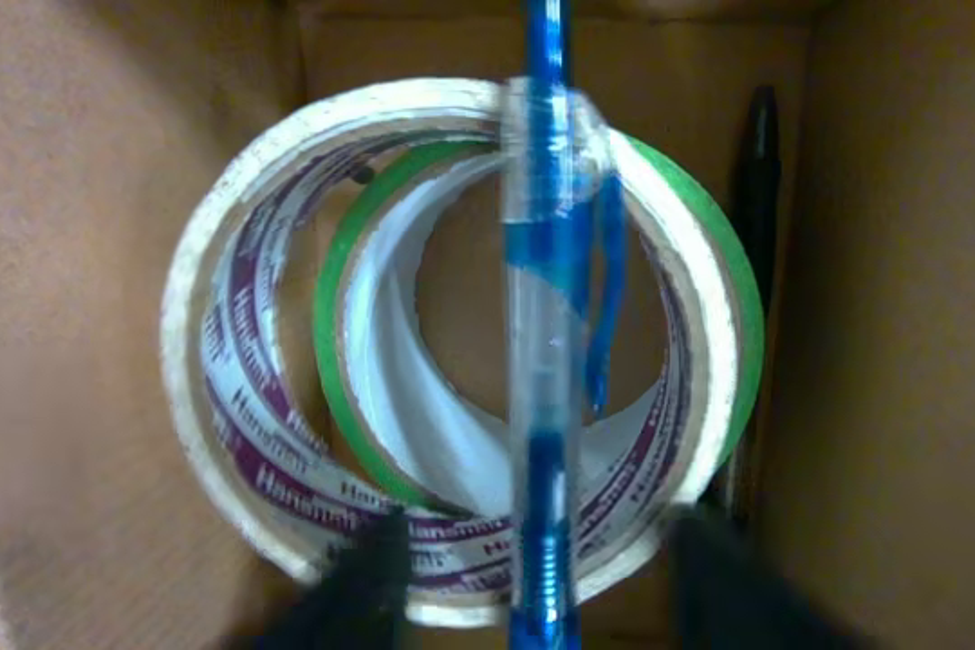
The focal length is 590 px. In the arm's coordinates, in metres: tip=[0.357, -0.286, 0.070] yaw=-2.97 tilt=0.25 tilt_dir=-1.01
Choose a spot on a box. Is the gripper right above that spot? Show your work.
Box: pixel (956, 147)
Spot straight below the gripper: (548, 533)
Offset right in the picture ≈ 0.059 m
Offset up in the picture ≈ 0.062 m
Picture right, in the arm's axes = (cos(yaw), sin(yaw)) = (cos(-2.97), sin(-2.97)) = (-0.985, -0.171)
Picture up, in the arm's axes = (-sin(yaw), cos(yaw)) = (0.171, -0.985)
Move = offset right × picture right + offset up × picture up = 0.059 × (-0.985, -0.171) + 0.062 × (0.171, -0.985) = (-0.048, -0.071) m
New position = tip + move = (0.357, -0.286) + (-0.048, -0.071) = (0.309, -0.357) m
Length of the move = √((-0.048)² + (-0.071)²) = 0.086 m
Lined up (within 0.02 m)? 0.086 ≥ 0.02, so no
